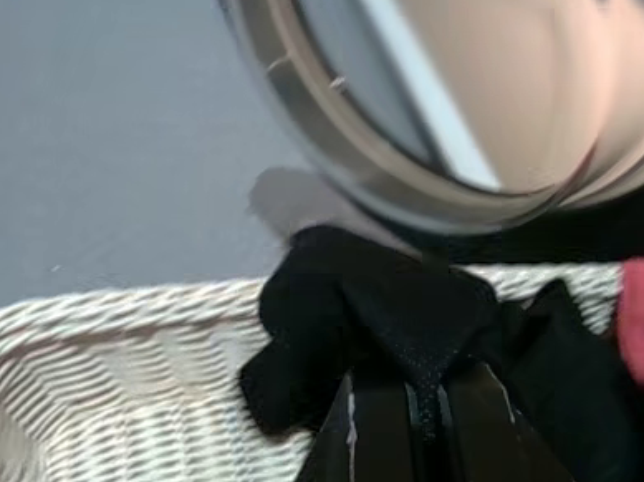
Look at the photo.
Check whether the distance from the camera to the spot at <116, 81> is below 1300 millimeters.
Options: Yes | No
Yes

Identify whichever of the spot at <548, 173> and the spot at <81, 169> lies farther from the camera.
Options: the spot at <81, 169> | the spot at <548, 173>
the spot at <81, 169>

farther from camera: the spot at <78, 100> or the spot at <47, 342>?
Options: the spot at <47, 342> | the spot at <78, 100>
the spot at <78, 100>

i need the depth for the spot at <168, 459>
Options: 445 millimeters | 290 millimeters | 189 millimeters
290 millimeters

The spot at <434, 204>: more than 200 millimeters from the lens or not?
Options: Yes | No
Yes

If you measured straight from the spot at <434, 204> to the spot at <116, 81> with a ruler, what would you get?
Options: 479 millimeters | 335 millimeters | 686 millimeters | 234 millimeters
686 millimeters

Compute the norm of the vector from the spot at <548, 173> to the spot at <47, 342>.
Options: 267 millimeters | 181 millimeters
267 millimeters

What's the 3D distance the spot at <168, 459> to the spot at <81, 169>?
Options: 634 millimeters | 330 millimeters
634 millimeters

